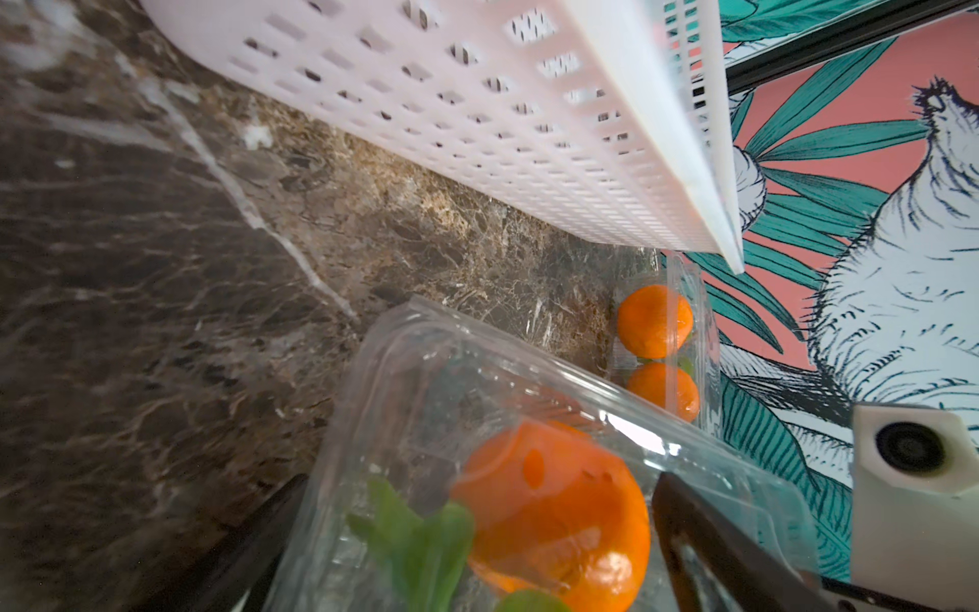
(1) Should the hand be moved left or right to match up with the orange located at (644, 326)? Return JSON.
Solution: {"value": "right"}
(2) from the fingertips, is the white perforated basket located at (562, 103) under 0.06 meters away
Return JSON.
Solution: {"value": false}
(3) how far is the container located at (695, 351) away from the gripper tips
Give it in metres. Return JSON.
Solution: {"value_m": 0.285}
